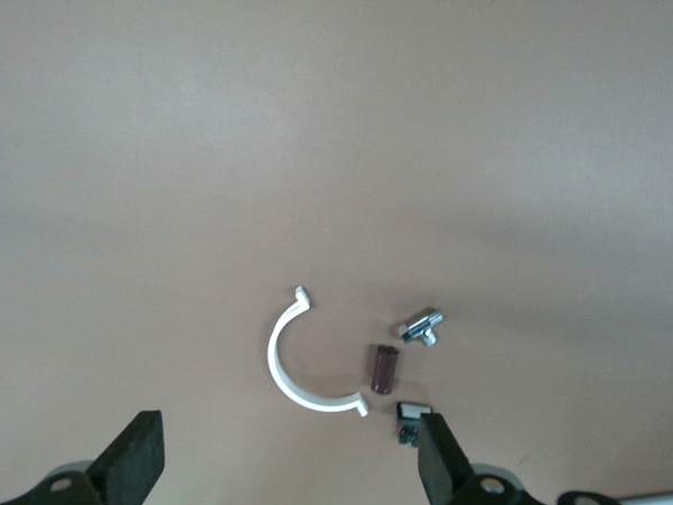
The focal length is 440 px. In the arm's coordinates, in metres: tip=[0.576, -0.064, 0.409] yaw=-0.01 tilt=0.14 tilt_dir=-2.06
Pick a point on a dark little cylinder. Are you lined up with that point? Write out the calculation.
Dark little cylinder: at (385, 364)
Spot straight below the gripper: (331, 253)
Offset right in the image ≈ 0.071 m
Offset up in the image ≈ -0.145 m
Image right, in the arm's axes = (cos(yaw), sin(yaw)) = (cos(-0.01), sin(-0.01)) = (1.000, -0.010)
Image up, in the arm's axes = (-sin(yaw), cos(yaw)) = (0.010, 1.000)
Move = offset right × image right + offset up × image up = 0.071 × (1.000, -0.010) + (-0.145) × (0.010, 1.000) = (0.070, -0.146) m
New position = tip + move = (0.576, -0.064) + (0.070, -0.146) = (0.646, -0.210) m
Distance to move = √(0.070² + (-0.146)²) = 0.162 m
Lined up (within 0.02 m)? 0.162 ≥ 0.02, so no
